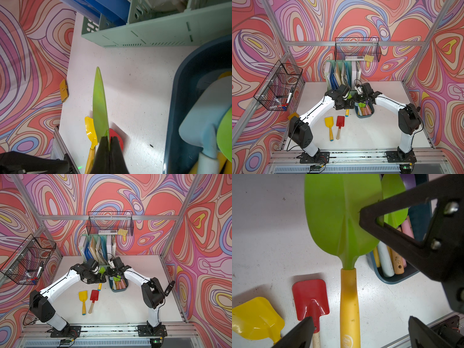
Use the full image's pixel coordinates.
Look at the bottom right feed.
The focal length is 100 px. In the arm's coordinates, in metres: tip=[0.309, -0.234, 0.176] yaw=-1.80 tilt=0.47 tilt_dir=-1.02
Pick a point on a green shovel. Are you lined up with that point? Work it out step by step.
Green shovel: pixel (344, 234)
Spot straight below the gripper: (355, 313)
Gap right in the image ~ -0.008 m
Gap up in the image ~ 0.077 m
Image right, in the arm's axes = (cos(yaw), sin(yaw)) = (cos(-1.80), sin(-1.80)) = (-0.227, -0.974)
Image up, in the arm's axes = (-sin(yaw), cos(yaw)) = (0.974, -0.227)
Move = gap right * image right + gap up * image up = -0.008 * (-0.227, -0.974) + 0.077 * (0.974, -0.227) = (0.077, -0.010) m
Target = tip + move = (0.309, -0.234) + (0.077, -0.010) = (0.386, -0.244) m
Length of the move = sqrt(0.077**2 + (-0.010)**2) = 0.078 m
Lined up (within 0.02 m)? 0.078 >= 0.02, so no
